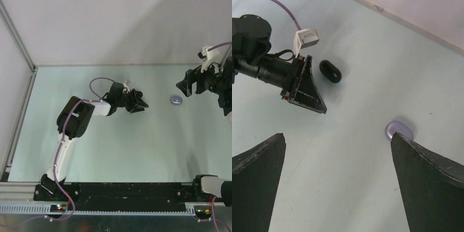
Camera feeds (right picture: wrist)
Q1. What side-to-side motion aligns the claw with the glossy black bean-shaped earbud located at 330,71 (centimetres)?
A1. Close to 2.0cm left.

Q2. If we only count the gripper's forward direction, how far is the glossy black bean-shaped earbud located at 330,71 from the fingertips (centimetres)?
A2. About 31.6cm, forward only.

